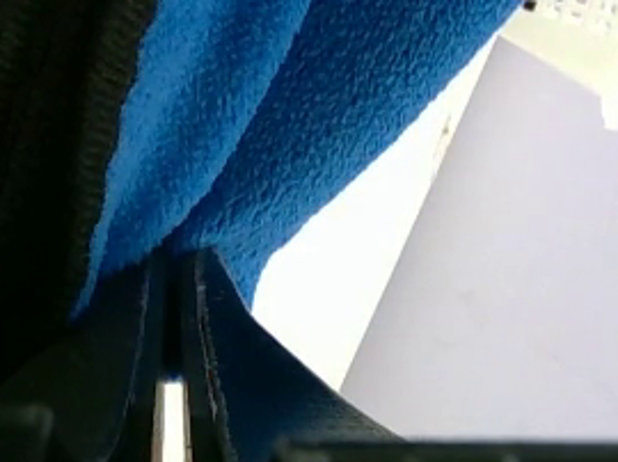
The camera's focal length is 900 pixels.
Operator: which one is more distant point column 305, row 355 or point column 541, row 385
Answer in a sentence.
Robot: Of the two, point column 305, row 355 and point column 541, row 385, the farther is point column 541, row 385.
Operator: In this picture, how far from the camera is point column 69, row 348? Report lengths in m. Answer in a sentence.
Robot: In camera coordinates, point column 69, row 348 has a depth of 0.096 meters.
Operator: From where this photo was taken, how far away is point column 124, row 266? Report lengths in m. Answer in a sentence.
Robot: From the viewpoint of this photo, point column 124, row 266 is 0.126 meters away.
